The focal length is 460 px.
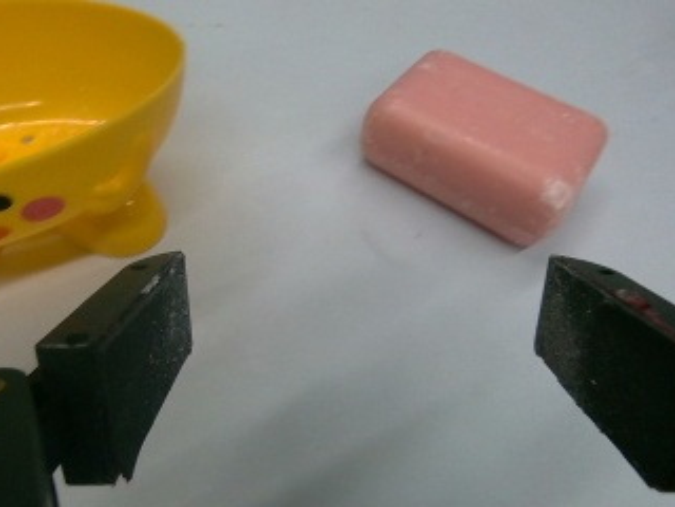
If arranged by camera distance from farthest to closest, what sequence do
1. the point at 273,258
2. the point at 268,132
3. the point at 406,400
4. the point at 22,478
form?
the point at 268,132 → the point at 273,258 → the point at 406,400 → the point at 22,478

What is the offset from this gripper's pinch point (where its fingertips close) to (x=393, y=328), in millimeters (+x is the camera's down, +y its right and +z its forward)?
(16, 13, 32)

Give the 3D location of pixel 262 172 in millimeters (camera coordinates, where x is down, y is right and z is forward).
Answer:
(-32, -29, 177)

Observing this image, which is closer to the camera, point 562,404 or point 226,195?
point 562,404

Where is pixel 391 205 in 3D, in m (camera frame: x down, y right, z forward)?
(-0.018, 0.020, 0.174)

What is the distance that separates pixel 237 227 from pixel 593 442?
0.129 m

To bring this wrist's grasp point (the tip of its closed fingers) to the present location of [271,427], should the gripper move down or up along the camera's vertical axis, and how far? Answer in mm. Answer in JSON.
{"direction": "down", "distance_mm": 41}

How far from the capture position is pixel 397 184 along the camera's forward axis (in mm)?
180

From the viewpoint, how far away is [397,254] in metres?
0.162

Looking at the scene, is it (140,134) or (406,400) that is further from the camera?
(406,400)

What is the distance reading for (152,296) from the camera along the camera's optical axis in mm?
75

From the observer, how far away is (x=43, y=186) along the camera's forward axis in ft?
0.339

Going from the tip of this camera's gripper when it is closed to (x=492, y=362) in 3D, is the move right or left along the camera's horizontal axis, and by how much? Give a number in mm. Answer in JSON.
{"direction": "right", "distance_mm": 43}

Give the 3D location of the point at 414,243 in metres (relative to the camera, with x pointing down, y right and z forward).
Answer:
(-0.003, 0.027, 0.166)

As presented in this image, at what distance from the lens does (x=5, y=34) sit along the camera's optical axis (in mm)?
133

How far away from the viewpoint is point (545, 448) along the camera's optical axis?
13.0 cm

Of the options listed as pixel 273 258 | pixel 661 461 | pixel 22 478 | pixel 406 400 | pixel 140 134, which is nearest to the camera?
pixel 22 478

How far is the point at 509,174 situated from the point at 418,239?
0.037 meters

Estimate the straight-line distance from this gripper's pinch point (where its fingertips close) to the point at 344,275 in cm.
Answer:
4.2

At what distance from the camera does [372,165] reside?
18.5 centimetres

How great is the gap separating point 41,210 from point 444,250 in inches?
4.90

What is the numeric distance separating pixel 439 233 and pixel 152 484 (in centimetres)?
12.1

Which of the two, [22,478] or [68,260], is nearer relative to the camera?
[22,478]

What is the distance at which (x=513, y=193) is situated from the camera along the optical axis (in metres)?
0.152

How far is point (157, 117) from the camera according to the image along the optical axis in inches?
4.58

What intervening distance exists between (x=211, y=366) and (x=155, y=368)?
6.0 cm

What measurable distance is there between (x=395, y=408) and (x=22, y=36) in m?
0.157
